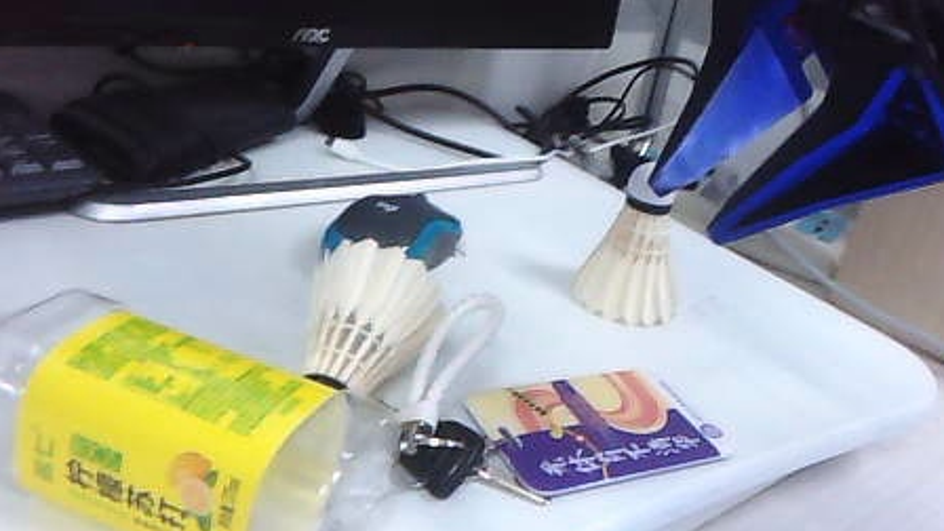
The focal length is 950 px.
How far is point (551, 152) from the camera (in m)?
0.770
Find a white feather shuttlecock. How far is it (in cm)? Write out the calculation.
Position in the image: (374, 293)
Edges: (311, 293), (427, 339)
Span in the image = √((427 − 311)² + (339 − 293)²) = 125 px
Actual span ≈ 5.2 cm
Depth = focal length × actual span ÷ span in the image = 950 × 5.2 ÷ 125 = 39.5 cm
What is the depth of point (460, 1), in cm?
65.9
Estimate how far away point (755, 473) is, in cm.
43.3
